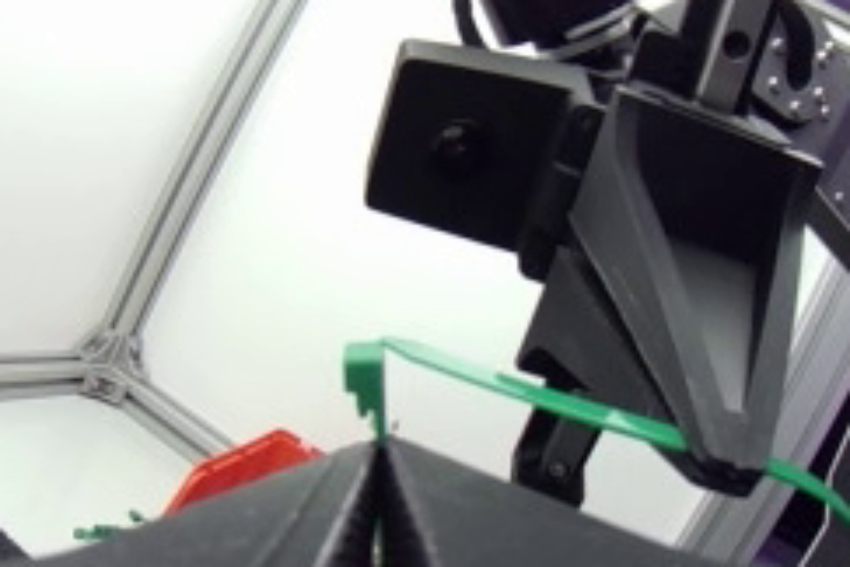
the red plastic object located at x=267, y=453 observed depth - 0.75 metres
